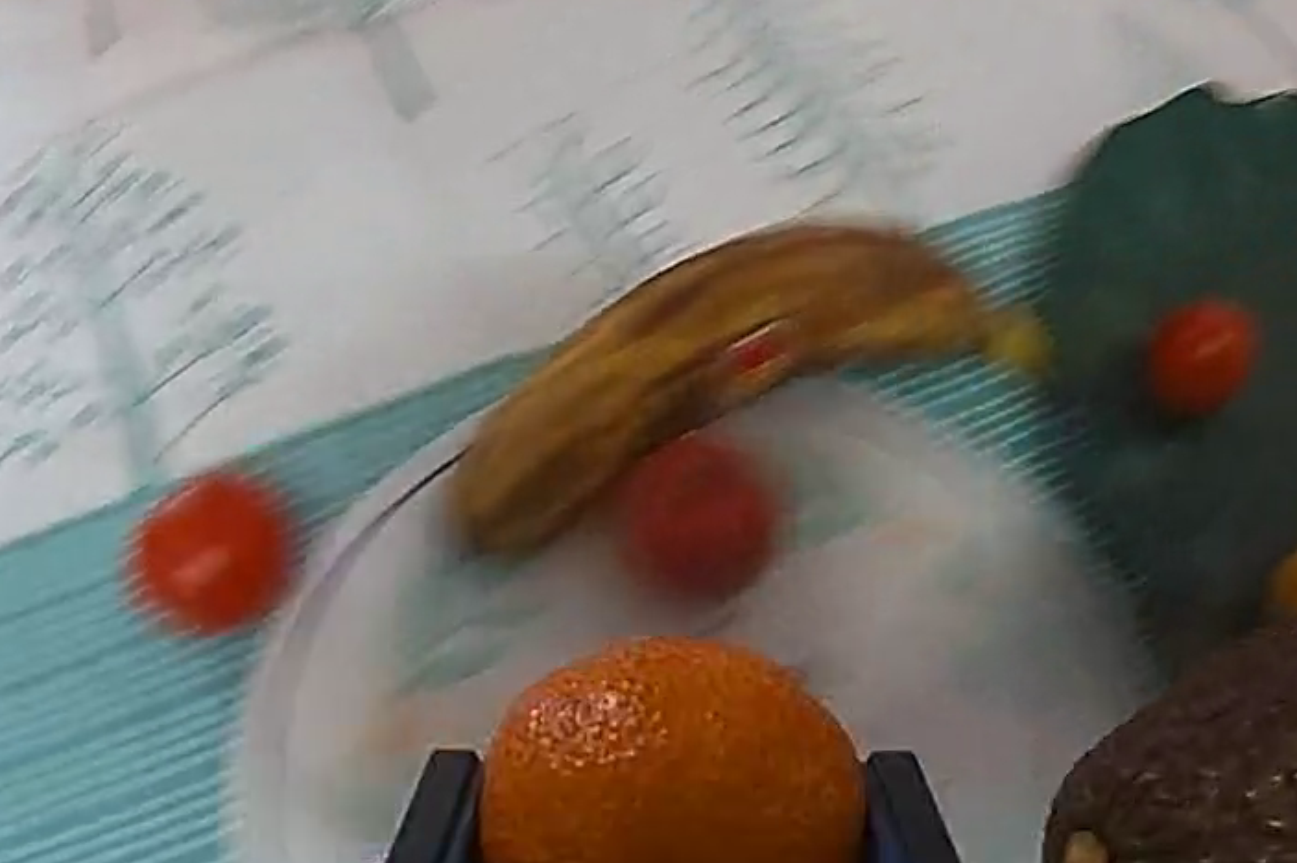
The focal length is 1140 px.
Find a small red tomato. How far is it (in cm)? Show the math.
Pixel: (214, 543)
Edge pixels: (212, 472), (212, 633)
Apparent size = 633 − 472 = 161 px
Actual size ≈ 3.3 cm
Depth = focal length × actual size / apparent size = 1140 × 3.3 / 161 = 23.4 cm
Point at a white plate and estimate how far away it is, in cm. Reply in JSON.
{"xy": [932, 592], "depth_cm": 25.5}
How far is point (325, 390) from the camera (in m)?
0.264
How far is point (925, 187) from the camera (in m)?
0.311
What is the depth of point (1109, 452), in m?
0.250
